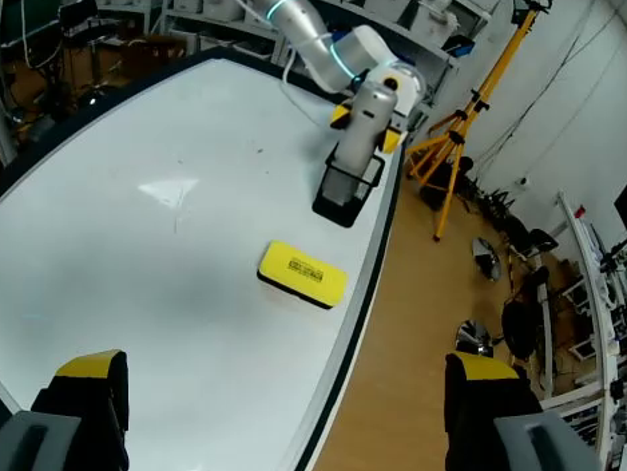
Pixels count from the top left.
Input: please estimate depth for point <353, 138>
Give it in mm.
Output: That's 348 millimeters.
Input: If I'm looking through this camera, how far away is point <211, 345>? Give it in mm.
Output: It's 283 millimeters away.
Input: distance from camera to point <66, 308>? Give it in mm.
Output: Somewhere near 230 millimeters.
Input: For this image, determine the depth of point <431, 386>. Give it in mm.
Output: Its depth is about 1181 millimeters.
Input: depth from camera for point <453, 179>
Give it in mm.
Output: Estimated at 1635 millimeters.
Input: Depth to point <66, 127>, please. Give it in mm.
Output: 366 millimeters from the camera.
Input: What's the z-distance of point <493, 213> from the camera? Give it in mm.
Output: 2289 millimeters, roughly.
